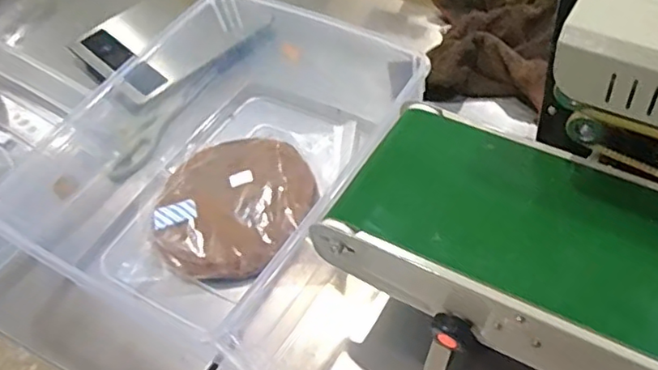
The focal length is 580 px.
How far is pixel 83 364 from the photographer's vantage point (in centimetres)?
58.9

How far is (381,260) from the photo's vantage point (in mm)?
468

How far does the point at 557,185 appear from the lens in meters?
0.466

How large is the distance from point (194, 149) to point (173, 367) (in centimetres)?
26.8

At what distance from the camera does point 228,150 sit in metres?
0.702

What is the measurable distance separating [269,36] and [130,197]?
0.272 m

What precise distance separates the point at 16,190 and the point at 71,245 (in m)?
0.076

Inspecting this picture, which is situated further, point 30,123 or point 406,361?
point 30,123

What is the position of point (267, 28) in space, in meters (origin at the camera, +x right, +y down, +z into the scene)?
(-0.073, -0.199, 0.806)

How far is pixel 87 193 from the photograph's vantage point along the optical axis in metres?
0.707

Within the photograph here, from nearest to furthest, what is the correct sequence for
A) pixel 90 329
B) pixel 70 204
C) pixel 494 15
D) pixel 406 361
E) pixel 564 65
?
pixel 564 65 < pixel 406 361 < pixel 90 329 < pixel 70 204 < pixel 494 15

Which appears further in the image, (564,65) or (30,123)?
(30,123)

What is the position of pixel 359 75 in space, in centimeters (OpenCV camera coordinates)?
(4.2, -13.1, 73.6)

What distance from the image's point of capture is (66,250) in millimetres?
674

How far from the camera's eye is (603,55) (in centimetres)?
37.9

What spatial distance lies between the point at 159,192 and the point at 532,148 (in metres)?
0.421

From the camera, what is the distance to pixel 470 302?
1.478ft

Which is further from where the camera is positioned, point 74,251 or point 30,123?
point 30,123

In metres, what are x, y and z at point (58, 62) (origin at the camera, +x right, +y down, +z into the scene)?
(-0.419, -0.187, 1.028)

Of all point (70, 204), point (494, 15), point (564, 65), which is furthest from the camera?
point (494, 15)

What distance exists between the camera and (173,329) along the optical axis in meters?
0.599

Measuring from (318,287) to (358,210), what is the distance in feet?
0.489

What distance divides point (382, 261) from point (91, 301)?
336 mm
